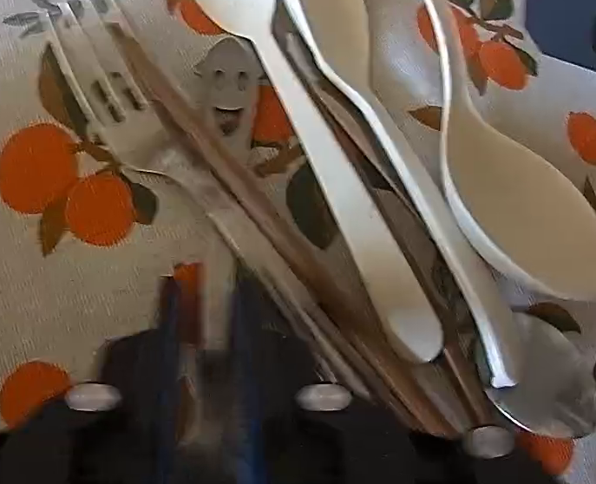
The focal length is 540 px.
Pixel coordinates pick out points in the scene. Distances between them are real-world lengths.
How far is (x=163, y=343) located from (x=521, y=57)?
15.4 cm

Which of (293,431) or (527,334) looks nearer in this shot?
(293,431)

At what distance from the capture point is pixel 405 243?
0.143m

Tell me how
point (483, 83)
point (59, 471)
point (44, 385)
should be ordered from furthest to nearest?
point (483, 83)
point (44, 385)
point (59, 471)

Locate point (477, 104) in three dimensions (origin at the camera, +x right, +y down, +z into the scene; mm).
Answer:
(59, -42, 161)

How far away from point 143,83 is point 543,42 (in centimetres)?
10.9

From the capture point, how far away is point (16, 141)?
0.435 ft

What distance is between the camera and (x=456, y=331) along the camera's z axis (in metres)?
0.138

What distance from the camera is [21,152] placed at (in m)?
0.132

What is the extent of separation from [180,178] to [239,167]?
0.016 metres

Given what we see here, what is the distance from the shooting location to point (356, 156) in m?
0.144

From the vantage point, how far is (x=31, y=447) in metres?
0.065

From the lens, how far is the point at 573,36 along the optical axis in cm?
10.2

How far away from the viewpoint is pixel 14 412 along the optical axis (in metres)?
0.114

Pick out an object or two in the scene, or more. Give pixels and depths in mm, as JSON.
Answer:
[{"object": "smiley handle", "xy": [229, 94], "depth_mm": 147}, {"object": "metal fork", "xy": [94, 86], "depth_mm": 141}, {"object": "cream fork", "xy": [271, 58], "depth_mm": 144}]

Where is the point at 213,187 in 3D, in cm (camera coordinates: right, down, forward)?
(-2.2, -1.4, 13.9)

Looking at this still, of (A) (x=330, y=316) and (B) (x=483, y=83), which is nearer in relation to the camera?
(A) (x=330, y=316)

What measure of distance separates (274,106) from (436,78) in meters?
0.055
